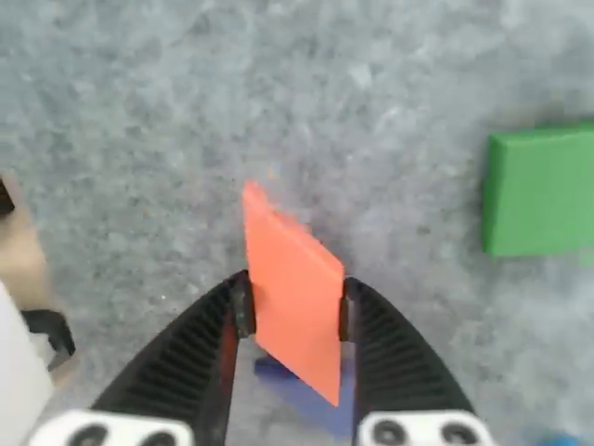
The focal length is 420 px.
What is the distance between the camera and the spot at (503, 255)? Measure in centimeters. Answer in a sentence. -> From where the picture was taken, the spot at (503, 255) is about 13.8 centimeters away.
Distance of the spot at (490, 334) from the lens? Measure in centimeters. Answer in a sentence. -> The spot at (490, 334) appears at a camera distance of 16.5 centimeters.
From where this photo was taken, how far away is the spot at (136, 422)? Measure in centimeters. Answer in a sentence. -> The spot at (136, 422) appears at a camera distance of 7.3 centimeters.
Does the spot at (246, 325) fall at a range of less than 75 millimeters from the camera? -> No.
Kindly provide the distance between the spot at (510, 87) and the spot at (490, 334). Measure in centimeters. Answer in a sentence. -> Going straight from the spot at (510, 87) to the spot at (490, 334) covers 9.5 centimeters.
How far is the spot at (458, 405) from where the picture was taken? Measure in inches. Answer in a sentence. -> The depth of the spot at (458, 405) is 3.2 inches.
